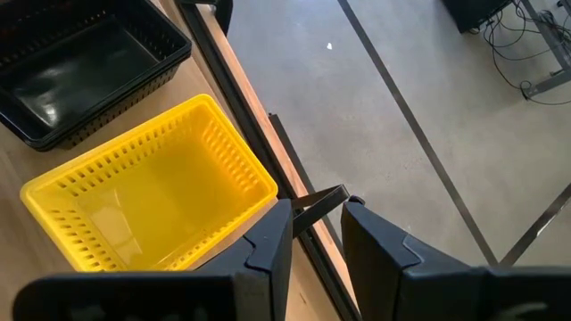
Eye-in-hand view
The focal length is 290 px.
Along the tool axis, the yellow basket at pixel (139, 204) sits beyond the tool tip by 6 inches.
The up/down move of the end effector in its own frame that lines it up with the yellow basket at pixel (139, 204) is 4 inches down.
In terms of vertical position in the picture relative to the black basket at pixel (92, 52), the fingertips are further down.
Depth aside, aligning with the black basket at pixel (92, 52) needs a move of 10 inches left and 2 inches up.
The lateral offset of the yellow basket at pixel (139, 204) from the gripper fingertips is 7 inches left.
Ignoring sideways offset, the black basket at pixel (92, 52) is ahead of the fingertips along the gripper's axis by 10 inches.
